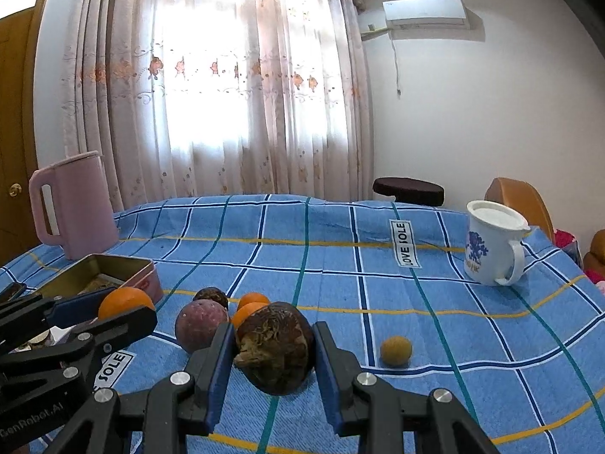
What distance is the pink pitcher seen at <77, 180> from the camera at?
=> In camera coordinates, the pink pitcher seen at <77, 180> has a depth of 39.5 centimetres.
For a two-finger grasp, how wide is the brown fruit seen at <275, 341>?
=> Edge to edge, the brown fruit seen at <275, 341> spans 3.6 centimetres.
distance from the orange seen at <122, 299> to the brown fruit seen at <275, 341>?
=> The orange seen at <122, 299> and the brown fruit seen at <275, 341> are 9.9 centimetres apart.
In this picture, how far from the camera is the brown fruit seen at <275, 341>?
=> The brown fruit seen at <275, 341> lies at roughly 10.0 centimetres from the camera.
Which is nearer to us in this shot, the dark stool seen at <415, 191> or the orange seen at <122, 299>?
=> From the camera's viewpoint, the closer of the dark stool seen at <415, 191> and the orange seen at <122, 299> is the orange.
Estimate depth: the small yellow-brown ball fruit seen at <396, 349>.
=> The small yellow-brown ball fruit seen at <396, 349> lies at roughly 18.5 centimetres from the camera.
